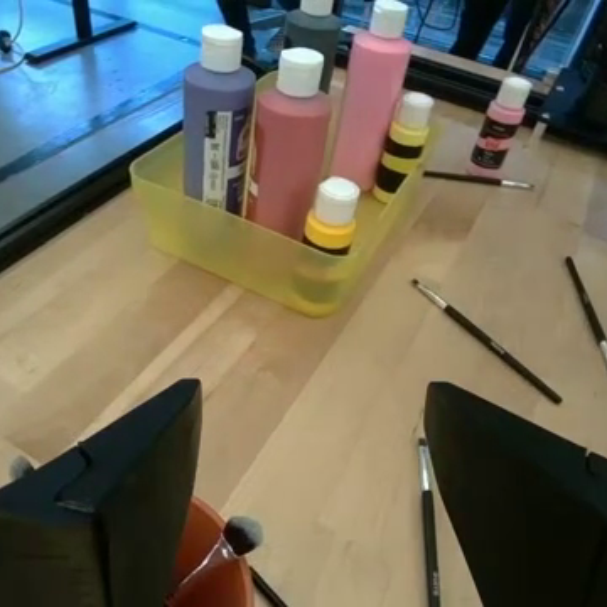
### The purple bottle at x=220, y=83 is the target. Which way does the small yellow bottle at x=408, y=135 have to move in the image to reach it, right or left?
left

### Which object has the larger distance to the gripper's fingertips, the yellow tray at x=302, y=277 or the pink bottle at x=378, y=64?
the pink bottle

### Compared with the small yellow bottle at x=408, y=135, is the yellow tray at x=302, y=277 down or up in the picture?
down

